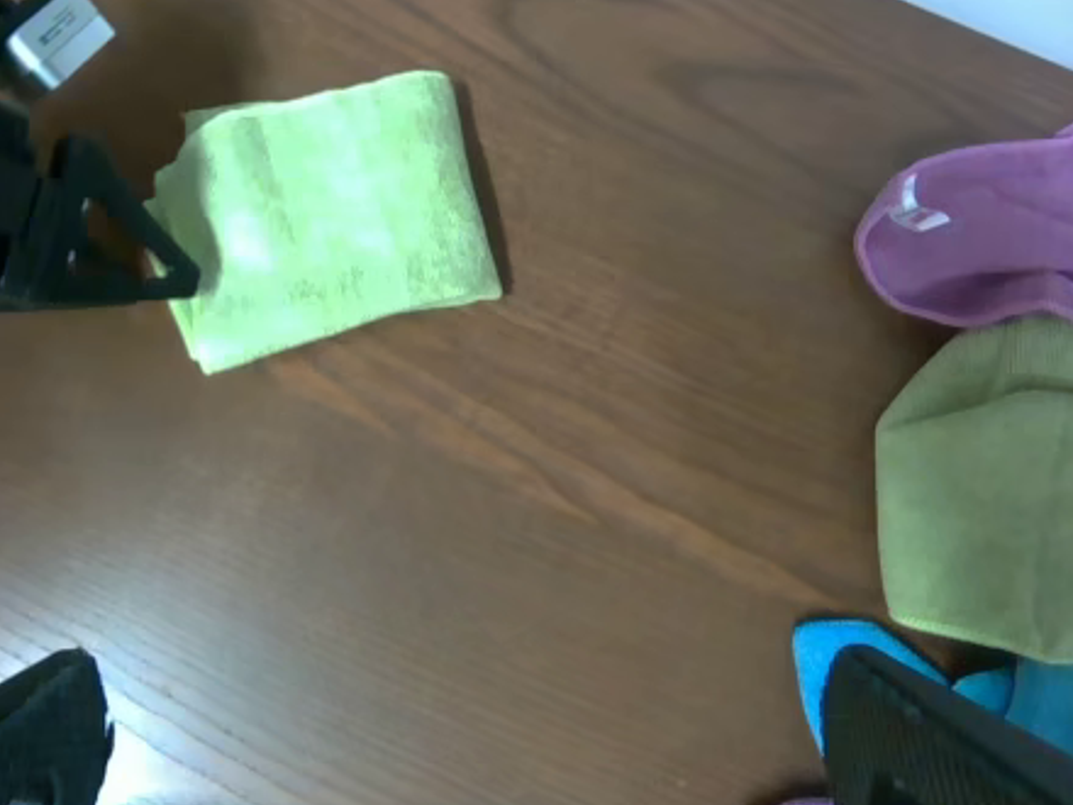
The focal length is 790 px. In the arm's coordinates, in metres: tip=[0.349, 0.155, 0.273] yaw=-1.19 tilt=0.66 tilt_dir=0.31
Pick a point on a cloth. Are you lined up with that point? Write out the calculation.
Cloth: pixel (315, 203)
Where the gripper would land if it went straight down: (419, 631)
Gap right in the picture ≈ -0.054 m
Gap up in the picture ≈ 0.199 m
Picture right, in the arm's axes = (cos(yaw), sin(yaw)) = (cos(-1.19), sin(-1.19)) = (0.372, -0.928)
Picture up, in the arm's axes = (-sin(yaw), cos(yaw)) = (0.928, 0.372)
Move = gap right * picture right + gap up * picture up = -0.054 * (0.372, -0.928) + 0.199 * (0.928, 0.372) = (0.165, 0.124) m
Target = tip + move = (0.349, 0.155) + (0.165, 0.124) = (0.514, 0.279) m
Distance to move = sqrt(0.165^2 + 0.124^2) = 0.206 m
Lined up (within 0.02 m)? 0.206 >= 0.02, so no
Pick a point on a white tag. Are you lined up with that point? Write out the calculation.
White tag: pixel (915, 218)
Where the gripper would land if it went straight down: (419, 631)
Gap right in the picture ≈ 0.250 m
Gap up in the picture ≈ 0.206 m
Picture right, in the arm's axes = (cos(yaw), sin(yaw)) = (cos(-1.19), sin(-1.19)) = (0.372, -0.928)
Picture up, in the arm's axes = (-sin(yaw), cos(yaw)) = (0.928, 0.372)
Move = gap right * picture right + gap up * picture up = 0.250 * (0.372, -0.928) + 0.206 * (0.928, 0.372) = (0.284, -0.155) m
Target = tip + move = (0.349, 0.155) + (0.284, -0.155) = (0.633, 0.000) m
Distance to move = sqrt(0.284^2 + (-0.155)^2) = 0.324 m
Lined up (within 0.02 m)? 0.324 >= 0.02, so no
